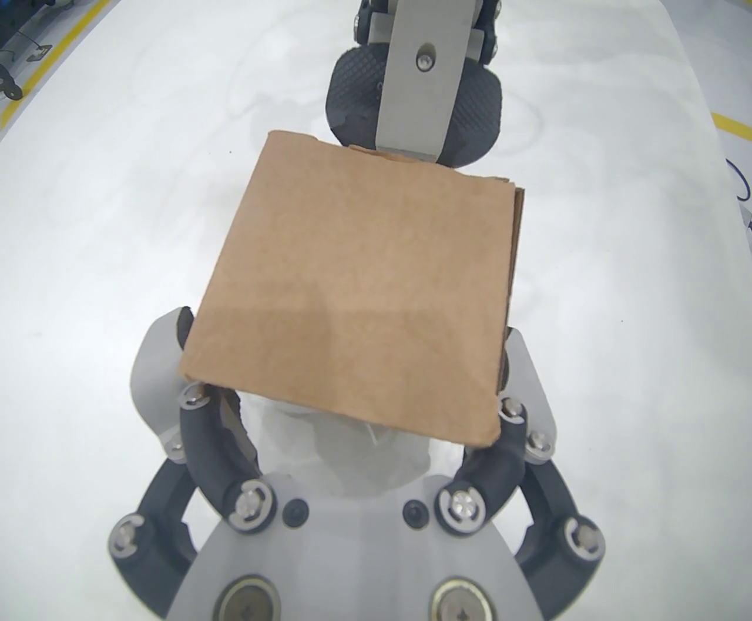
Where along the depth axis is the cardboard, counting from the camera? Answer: About 74 millimeters from the camera.
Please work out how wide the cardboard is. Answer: Around 81 millimeters across.
